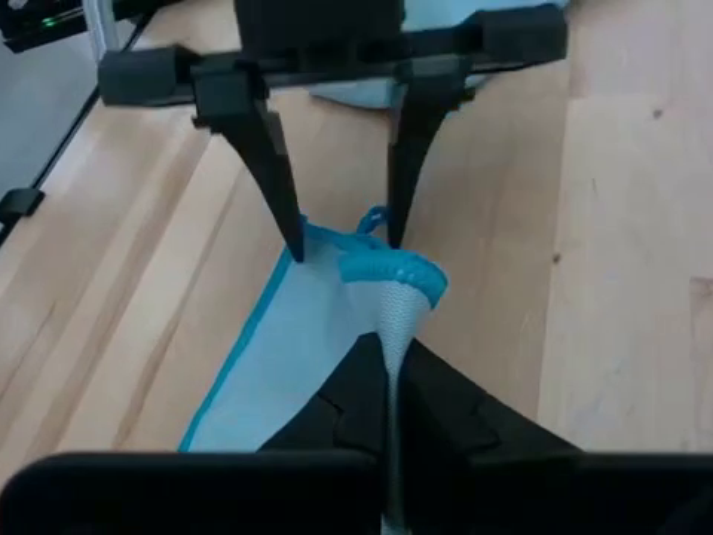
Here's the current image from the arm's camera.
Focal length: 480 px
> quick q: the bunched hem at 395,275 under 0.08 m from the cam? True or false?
False.
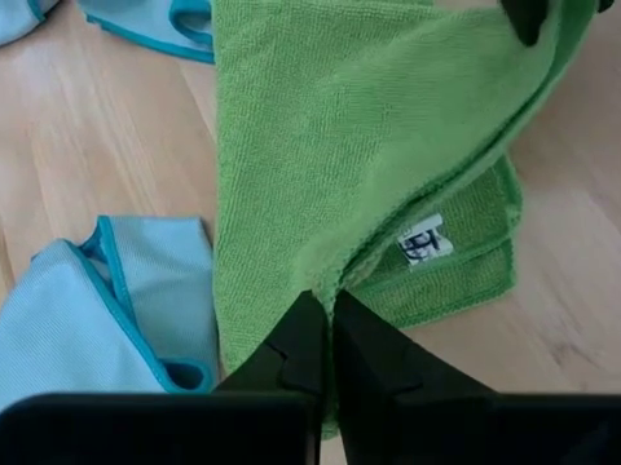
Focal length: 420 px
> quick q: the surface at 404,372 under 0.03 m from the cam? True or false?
False.
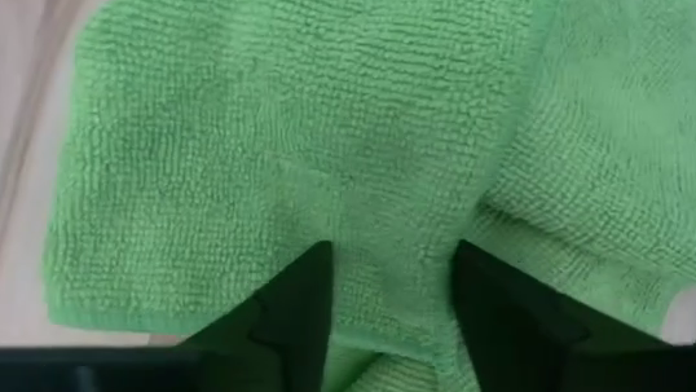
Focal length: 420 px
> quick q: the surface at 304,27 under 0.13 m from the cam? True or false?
True.
